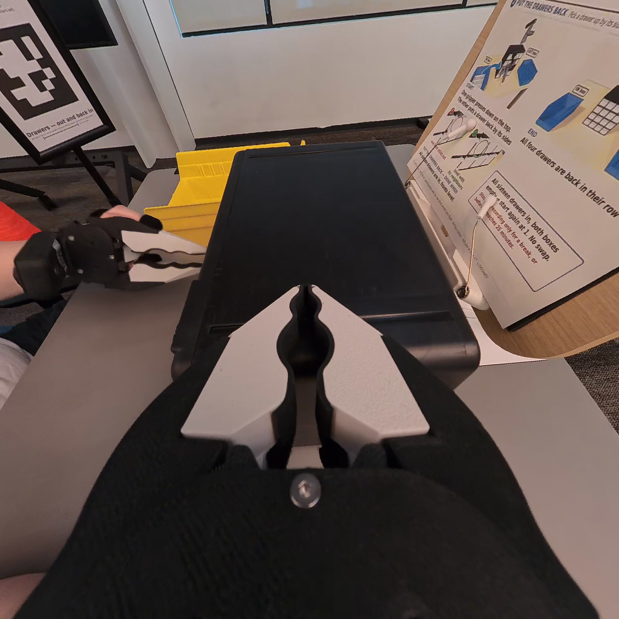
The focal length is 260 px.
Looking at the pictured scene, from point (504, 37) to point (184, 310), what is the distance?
1.284 feet

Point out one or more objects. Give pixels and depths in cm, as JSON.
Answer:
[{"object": "instruction board", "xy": [519, 151], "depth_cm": 22.8}, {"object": "black-and-white marker sign", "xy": [40, 77], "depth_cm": 66.5}, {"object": "black cabinet", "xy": [318, 217], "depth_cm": 20.3}, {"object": "grey table", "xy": [83, 368], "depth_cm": 37.9}, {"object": "yellow bin", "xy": [197, 187], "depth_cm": 61.1}]

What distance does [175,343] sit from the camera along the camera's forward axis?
0.467 feet

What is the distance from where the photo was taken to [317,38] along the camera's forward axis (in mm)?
2108

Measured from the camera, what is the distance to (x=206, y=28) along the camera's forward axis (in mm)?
2054

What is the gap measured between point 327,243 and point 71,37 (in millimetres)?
1598

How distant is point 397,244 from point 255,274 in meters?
0.10

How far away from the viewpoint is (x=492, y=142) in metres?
0.26

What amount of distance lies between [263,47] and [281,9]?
0.872ft

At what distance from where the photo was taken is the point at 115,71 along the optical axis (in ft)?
6.45

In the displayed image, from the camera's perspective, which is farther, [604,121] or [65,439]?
[65,439]

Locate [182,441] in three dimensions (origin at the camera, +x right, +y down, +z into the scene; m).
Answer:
(-0.031, 0.032, 0.063)

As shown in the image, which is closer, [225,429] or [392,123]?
[225,429]

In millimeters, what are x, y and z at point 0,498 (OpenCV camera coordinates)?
(-344, 210, 289)

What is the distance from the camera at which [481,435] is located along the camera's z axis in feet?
0.21

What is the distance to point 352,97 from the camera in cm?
242.8

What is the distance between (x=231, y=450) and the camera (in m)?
0.06

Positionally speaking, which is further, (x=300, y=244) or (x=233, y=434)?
(x=300, y=244)
